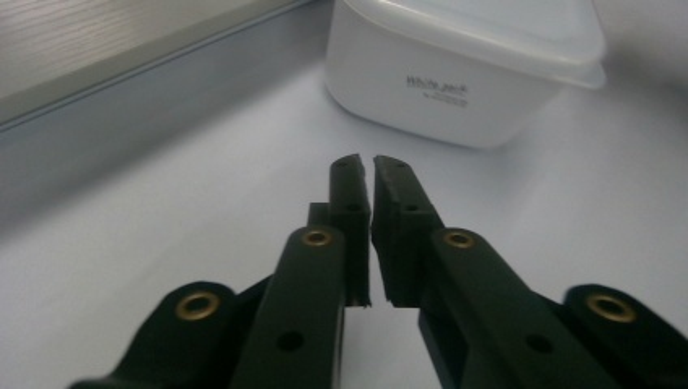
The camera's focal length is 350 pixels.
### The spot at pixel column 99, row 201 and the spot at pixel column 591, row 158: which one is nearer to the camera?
In this photo, of the spot at pixel column 99, row 201 and the spot at pixel column 591, row 158, the one closer to the camera is the spot at pixel column 99, row 201.

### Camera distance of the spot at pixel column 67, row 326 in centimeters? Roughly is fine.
From the lens, the spot at pixel column 67, row 326 is about 11cm away.

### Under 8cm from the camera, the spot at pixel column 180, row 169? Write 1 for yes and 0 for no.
0

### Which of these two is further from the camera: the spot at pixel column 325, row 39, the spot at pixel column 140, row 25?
Checking the spot at pixel column 325, row 39 against the spot at pixel column 140, row 25, the farther from the camera turns out to be the spot at pixel column 325, row 39.

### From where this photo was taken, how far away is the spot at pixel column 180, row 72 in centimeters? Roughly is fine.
From where the picture was taken, the spot at pixel column 180, row 72 is about 17cm away.

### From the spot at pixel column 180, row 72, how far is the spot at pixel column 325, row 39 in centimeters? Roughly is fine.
The direct distance between the spot at pixel column 180, row 72 and the spot at pixel column 325, row 39 works out to 8cm.

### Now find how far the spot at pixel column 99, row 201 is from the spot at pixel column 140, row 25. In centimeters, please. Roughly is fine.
The vector from the spot at pixel column 140, row 25 to the spot at pixel column 99, row 201 has a length of 9cm.

